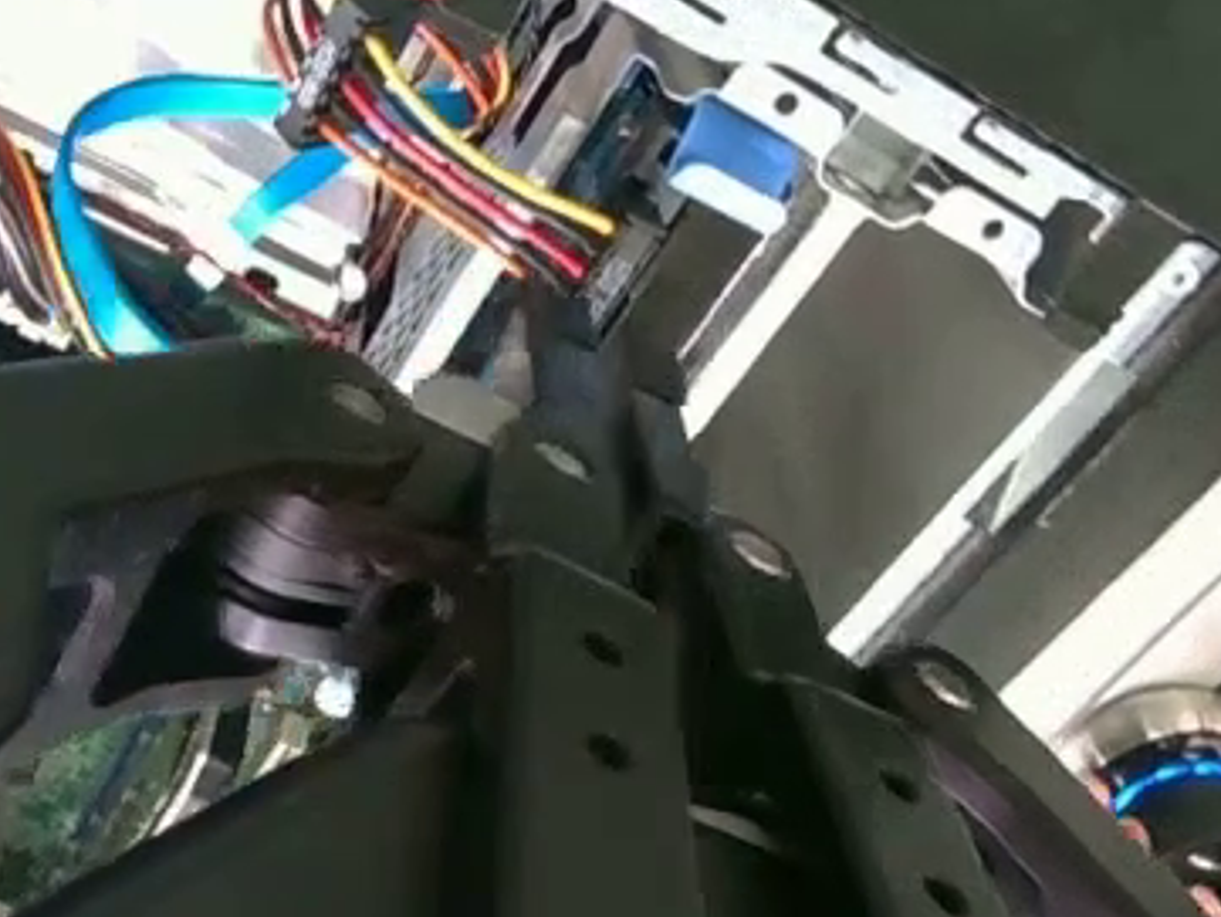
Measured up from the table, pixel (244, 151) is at zero inches.
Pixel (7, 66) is zero inches above the table.
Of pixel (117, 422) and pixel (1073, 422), pixel (117, 422) is higher.
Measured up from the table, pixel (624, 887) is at eleven inches.
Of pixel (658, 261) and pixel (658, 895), pixel (658, 261) is lower.
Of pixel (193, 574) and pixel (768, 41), pixel (193, 574) is higher.
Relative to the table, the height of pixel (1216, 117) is seven inches.
